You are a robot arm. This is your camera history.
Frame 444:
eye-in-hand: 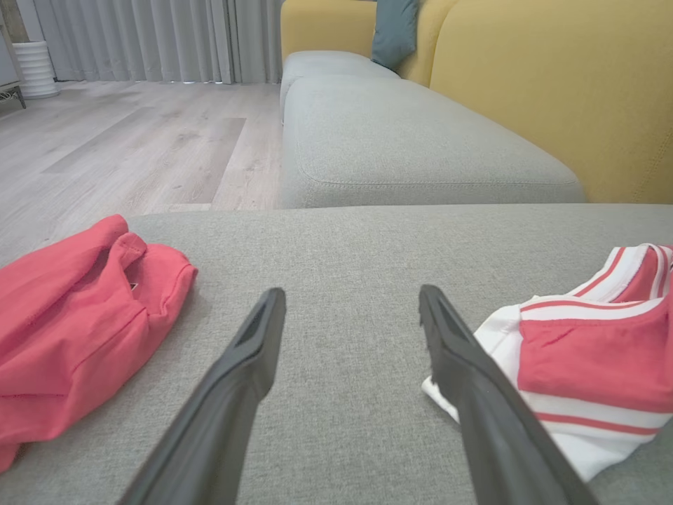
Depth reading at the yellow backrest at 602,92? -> ~63.1 cm
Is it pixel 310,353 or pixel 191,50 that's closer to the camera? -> Pixel 310,353
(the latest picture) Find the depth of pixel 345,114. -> ~81.0 cm
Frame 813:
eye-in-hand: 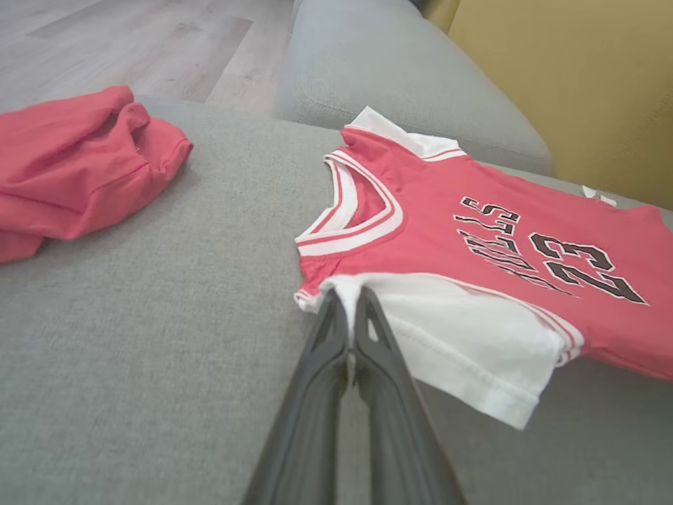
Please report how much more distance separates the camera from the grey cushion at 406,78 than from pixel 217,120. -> ~30.0 cm
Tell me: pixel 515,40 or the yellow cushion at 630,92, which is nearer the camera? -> The yellow cushion at 630,92
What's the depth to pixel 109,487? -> ~15.1 cm
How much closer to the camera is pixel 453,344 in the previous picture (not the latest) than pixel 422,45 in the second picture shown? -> 88.0 cm
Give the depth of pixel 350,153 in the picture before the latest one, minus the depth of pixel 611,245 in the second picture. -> 27.1 cm
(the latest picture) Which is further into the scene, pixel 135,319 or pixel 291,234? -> Pixel 291,234
